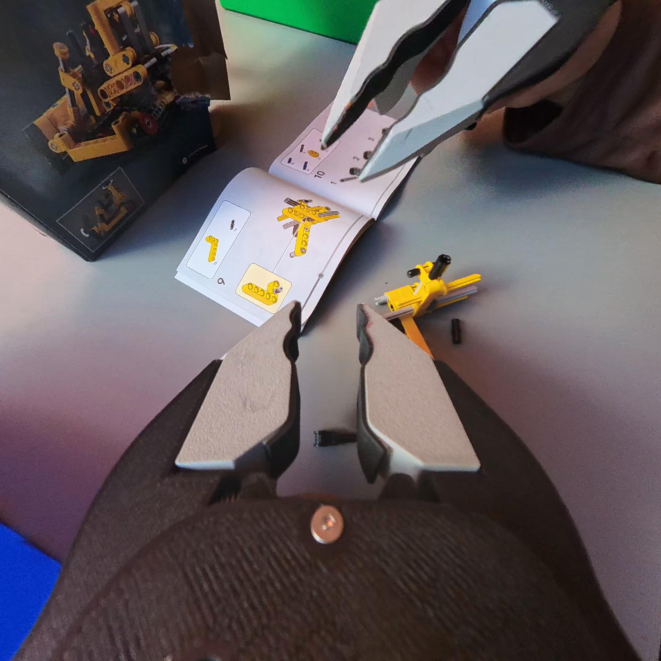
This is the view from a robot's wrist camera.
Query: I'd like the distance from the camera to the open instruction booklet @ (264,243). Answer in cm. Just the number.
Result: 18.5
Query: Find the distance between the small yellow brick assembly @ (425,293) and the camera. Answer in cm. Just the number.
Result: 15.5
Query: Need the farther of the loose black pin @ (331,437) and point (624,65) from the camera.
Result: point (624,65)
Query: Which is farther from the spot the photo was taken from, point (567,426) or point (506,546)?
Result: point (567,426)
